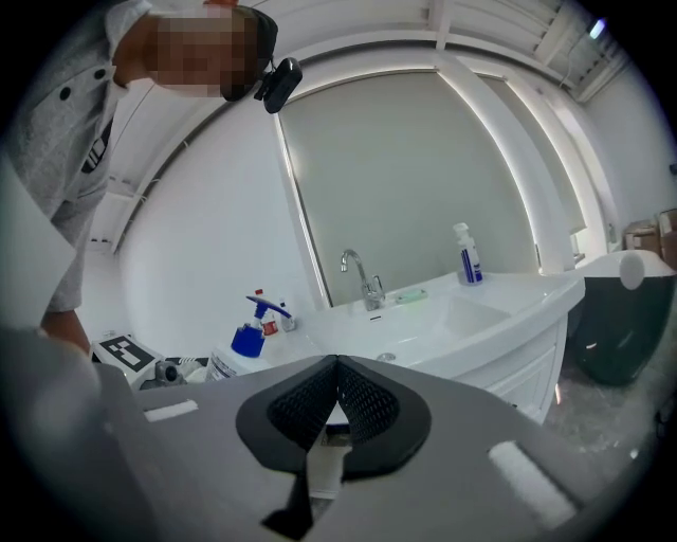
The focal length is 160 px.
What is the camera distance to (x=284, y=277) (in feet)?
2.62

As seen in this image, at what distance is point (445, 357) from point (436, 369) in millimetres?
23

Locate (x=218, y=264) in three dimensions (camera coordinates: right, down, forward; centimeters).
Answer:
(-77.2, -5.4, 88.5)

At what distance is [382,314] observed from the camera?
571 millimetres

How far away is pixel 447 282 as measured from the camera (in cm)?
60.2

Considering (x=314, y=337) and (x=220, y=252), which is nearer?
(x=314, y=337)

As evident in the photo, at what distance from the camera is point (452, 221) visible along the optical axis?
803mm

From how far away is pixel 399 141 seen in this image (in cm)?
82.9

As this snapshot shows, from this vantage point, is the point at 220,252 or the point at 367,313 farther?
the point at 220,252

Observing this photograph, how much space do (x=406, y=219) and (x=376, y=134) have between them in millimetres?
620

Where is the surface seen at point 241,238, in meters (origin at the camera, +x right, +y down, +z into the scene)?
(-0.571, -0.198, 0.847)

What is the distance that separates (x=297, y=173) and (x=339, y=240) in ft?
1.80

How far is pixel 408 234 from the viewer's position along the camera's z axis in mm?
852

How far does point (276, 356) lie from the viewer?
1.520ft

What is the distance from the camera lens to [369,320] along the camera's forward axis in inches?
22.35

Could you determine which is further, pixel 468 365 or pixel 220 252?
pixel 220 252

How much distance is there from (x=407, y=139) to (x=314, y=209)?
0.78m
